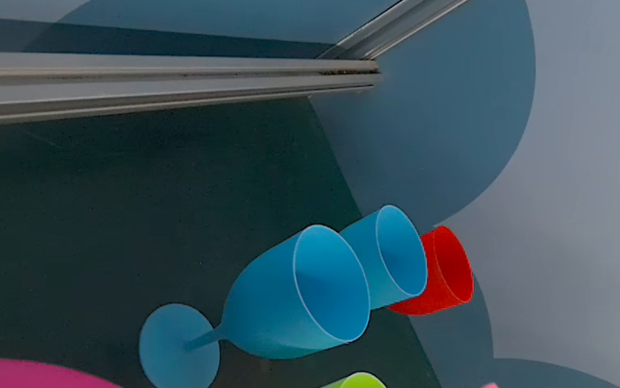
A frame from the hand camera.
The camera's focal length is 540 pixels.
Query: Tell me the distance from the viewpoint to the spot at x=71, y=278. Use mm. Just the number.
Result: 440
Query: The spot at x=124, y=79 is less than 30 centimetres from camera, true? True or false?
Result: False
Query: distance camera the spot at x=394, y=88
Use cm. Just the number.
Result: 78.4
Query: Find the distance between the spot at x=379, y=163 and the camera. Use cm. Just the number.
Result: 82.0
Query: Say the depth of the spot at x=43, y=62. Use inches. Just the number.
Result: 15.3
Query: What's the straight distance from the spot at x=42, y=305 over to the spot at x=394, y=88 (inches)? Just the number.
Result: 20.3
